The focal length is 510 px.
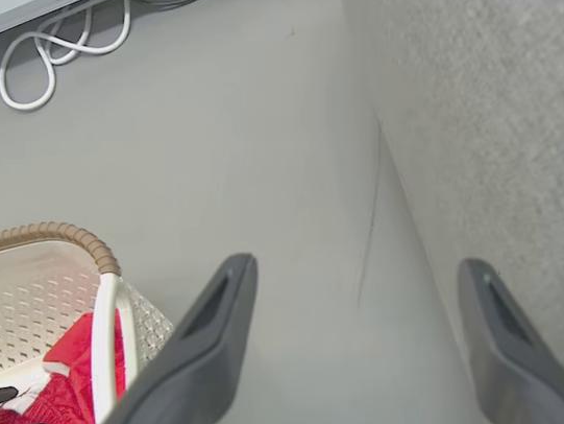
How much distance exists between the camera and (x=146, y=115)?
0.621m

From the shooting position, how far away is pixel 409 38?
0.552 ft

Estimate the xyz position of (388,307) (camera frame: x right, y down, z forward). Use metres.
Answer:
(0.087, 0.079, 0.407)

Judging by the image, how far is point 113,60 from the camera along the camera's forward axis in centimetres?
69.6

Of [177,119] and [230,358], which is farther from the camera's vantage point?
[177,119]

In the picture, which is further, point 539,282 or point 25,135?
point 25,135

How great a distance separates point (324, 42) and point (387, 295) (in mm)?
322

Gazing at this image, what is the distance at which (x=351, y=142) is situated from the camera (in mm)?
508

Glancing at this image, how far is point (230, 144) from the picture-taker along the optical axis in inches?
21.95

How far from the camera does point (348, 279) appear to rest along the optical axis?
0.432m

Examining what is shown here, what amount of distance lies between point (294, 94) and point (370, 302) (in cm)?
26.0

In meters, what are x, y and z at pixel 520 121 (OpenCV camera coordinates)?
(0.052, -0.020, 0.107)

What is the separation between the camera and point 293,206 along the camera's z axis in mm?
491

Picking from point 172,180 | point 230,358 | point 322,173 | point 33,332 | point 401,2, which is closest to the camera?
point 230,358

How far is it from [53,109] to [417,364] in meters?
0.547

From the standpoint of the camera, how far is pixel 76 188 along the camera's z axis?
0.593 meters

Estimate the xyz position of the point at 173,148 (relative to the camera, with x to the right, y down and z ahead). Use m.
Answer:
(-0.117, -0.067, 0.580)

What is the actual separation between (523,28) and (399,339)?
321mm

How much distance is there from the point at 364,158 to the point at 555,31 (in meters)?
0.397

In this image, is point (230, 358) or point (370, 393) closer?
point (230, 358)

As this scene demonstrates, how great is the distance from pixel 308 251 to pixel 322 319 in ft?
0.221

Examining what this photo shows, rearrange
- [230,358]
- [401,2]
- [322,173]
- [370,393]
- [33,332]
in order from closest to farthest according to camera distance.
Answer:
[230,358] → [401,2] → [370,393] → [33,332] → [322,173]

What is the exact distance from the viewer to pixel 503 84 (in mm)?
112
